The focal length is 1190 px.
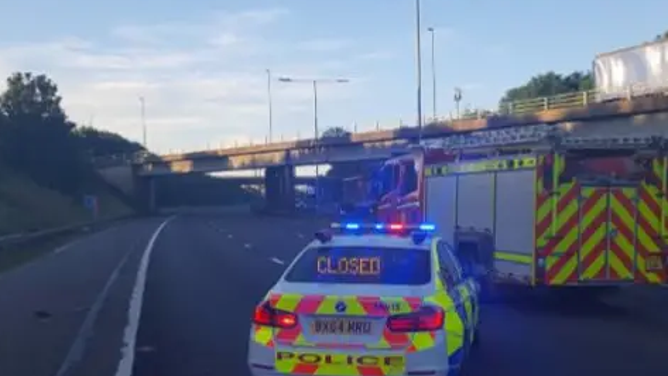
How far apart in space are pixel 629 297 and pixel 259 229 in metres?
39.7

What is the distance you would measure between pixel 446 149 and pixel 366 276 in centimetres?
1210

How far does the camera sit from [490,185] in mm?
19123

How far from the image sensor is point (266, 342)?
9.65m

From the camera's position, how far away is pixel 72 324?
16.8 metres

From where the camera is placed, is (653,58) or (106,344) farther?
(653,58)

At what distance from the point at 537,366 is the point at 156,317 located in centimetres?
708

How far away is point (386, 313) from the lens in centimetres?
942

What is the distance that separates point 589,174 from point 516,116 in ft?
127

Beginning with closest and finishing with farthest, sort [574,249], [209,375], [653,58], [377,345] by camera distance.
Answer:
[377,345]
[209,375]
[574,249]
[653,58]

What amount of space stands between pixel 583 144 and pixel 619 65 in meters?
34.5

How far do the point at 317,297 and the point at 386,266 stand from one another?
883 millimetres

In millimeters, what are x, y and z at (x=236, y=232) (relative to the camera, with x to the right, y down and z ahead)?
(-4548, 2076, 55827)

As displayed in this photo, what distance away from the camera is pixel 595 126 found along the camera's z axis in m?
49.7

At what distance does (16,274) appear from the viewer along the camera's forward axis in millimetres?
27800

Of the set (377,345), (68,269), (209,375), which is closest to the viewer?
(377,345)

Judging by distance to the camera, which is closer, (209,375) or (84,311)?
(209,375)

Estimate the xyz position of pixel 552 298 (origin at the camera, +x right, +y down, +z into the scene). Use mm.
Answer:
(3723, 1885, 20273)

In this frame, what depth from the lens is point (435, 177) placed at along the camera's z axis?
22.1m

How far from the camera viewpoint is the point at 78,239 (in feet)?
167

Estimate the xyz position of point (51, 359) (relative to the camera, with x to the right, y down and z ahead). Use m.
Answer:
(-3.11, 1.89, 13.22)

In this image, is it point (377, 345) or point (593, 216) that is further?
point (593, 216)

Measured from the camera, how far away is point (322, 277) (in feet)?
33.4
